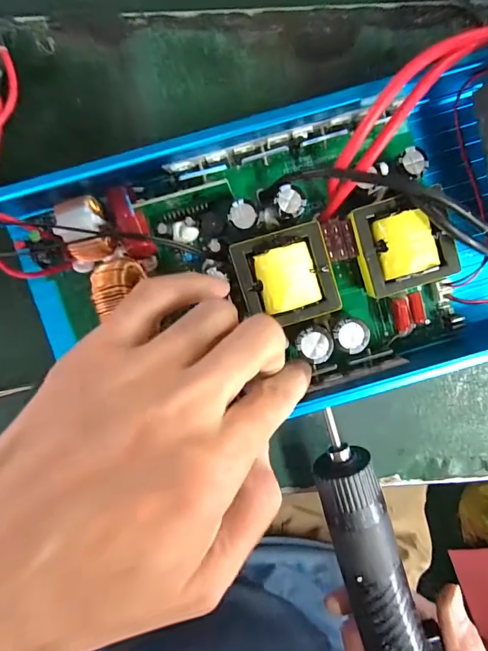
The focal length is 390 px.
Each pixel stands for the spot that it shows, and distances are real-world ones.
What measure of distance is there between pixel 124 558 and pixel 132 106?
215 millimetres

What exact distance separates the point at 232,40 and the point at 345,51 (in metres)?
0.062

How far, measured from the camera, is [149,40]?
0.701 feet

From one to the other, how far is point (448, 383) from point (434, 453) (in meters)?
0.045

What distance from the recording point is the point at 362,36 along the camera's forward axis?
0.669 ft

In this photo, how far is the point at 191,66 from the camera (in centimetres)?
21.4

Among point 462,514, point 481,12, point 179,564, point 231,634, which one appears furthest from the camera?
point 462,514

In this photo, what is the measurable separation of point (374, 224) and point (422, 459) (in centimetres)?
15.4

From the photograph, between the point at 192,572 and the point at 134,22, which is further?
the point at 134,22

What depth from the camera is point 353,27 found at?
20.4 cm

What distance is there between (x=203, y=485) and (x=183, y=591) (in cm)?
3.5

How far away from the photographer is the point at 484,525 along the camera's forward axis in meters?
0.885

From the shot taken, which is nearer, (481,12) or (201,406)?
(201,406)

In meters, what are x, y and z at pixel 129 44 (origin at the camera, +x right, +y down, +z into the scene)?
(-0.060, -0.154, 0.215)

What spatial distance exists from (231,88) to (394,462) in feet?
0.789

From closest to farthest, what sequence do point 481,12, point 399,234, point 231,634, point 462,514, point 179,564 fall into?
1. point 179,564
2. point 399,234
3. point 481,12
4. point 231,634
5. point 462,514

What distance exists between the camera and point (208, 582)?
0.435 feet

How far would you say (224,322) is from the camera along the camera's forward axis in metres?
0.153

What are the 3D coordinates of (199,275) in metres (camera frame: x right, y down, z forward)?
(-0.018, -0.022, 0.171)

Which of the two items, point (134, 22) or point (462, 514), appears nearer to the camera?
point (134, 22)

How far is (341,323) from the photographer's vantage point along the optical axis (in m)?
0.181

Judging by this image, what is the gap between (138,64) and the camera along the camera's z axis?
21.5 cm

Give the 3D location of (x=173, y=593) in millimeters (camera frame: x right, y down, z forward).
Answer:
(-20, 81, 125)
